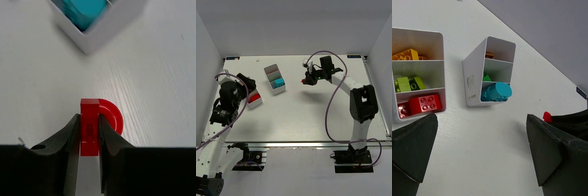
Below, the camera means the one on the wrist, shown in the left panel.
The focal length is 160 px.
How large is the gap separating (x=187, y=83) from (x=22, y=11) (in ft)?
1.05

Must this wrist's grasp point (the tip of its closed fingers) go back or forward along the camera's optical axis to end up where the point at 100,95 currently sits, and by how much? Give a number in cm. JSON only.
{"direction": "forward", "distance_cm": 11.6}

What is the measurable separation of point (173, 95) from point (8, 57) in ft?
0.95

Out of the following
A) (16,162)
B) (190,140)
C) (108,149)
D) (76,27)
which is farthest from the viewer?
(190,140)

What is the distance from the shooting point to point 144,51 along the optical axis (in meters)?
0.27

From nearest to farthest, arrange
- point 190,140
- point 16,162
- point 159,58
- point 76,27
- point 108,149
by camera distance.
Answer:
point 16,162 < point 108,149 < point 76,27 < point 190,140 < point 159,58

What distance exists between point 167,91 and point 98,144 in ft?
0.60

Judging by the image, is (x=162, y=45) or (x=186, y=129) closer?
(x=186, y=129)

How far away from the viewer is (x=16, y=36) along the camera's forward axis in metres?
0.29

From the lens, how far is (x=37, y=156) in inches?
1.67

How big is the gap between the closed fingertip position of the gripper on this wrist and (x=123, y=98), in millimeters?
125

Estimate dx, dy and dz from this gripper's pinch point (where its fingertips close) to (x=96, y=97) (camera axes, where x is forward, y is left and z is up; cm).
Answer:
(11.6, -0.5, 2.0)

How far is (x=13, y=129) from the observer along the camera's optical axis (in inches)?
10.27

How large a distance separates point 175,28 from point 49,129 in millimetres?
275

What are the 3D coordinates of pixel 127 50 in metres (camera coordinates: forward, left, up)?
(0.276, -0.051, 0.082)

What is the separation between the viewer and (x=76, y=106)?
26.4 centimetres

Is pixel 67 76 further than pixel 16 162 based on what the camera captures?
Yes

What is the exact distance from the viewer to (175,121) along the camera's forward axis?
9.99 inches

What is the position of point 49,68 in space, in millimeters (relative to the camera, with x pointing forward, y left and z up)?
(275, 84, 51)

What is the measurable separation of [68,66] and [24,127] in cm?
12.5

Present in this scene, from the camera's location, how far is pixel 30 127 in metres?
0.26

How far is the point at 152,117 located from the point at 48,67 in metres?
0.19

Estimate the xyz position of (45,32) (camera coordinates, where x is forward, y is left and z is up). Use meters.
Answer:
(0.286, 0.094, 0.117)

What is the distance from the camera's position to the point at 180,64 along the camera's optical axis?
0.880 feet

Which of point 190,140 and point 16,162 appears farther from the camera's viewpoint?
point 190,140

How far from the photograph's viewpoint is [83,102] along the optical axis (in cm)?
13.3

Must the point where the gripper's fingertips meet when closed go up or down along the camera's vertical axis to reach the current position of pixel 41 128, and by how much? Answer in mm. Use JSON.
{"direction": "down", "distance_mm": 32}
